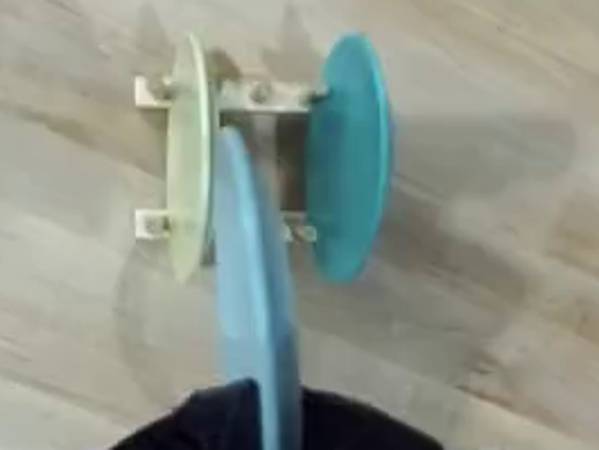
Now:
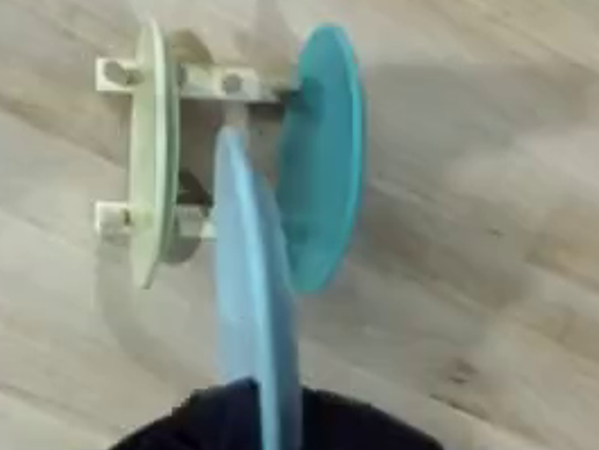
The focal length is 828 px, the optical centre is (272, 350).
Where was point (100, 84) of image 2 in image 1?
[139, 100]
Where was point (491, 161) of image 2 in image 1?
[505, 161]
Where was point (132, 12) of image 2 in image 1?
[165, 34]
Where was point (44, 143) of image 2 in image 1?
[86, 157]
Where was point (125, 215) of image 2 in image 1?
[164, 222]
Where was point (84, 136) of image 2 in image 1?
[124, 150]
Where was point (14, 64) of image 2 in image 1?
[58, 85]
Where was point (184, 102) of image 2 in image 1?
[218, 114]
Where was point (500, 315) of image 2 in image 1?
[520, 307]
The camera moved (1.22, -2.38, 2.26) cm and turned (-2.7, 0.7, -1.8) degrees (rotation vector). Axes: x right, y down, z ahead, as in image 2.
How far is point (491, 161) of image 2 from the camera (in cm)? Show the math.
Match in image 1: (505, 161)
Lens distortion: small
With the camera's turn undone = (505, 161) rotated by (2.7, -0.7, 1.8) degrees = (503, 128)
Parallax in y = 128 - 161 = -33 px
Pixels from centre = 128 - 350 = -222 px
Depth = (focal length * move down - pixels from centre * move ahead) / parallax = (828 * (-2.38) - (-222) * 2.26) / (-33) = (-1970.64 - (-501.72)) / (-33) = -1468.92 / (-33) = 44.5 cm
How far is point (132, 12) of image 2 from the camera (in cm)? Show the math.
Match in image 1: (165, 34)
Lens distortion: small
With the camera's turn undone = (165, 34) rotated by (2.7, -0.7, 1.8) degrees = (163, -16)
Parallax in x = 163 - 132 = 31 px
Pixels from centre = 163 - 272 = -109 px
Depth = (focal length * move right - pixels from centre * move ahead) / parallax = (828 * 1.22 - (-109) * 2.26) / 31 = (1010.16 - (-246.34)) / 31 = 1256.5 / 31 = 40.5 cm
